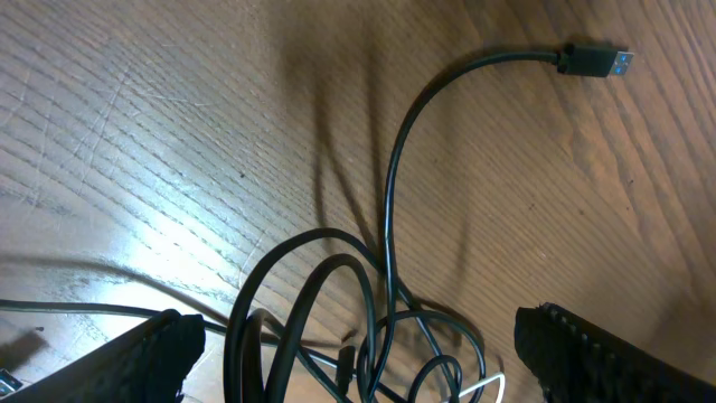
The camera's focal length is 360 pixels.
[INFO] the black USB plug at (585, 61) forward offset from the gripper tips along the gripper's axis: 133 millimetres
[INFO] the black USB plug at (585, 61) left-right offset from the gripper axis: right: 119 millimetres
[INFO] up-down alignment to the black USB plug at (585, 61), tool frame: up: 55 millimetres
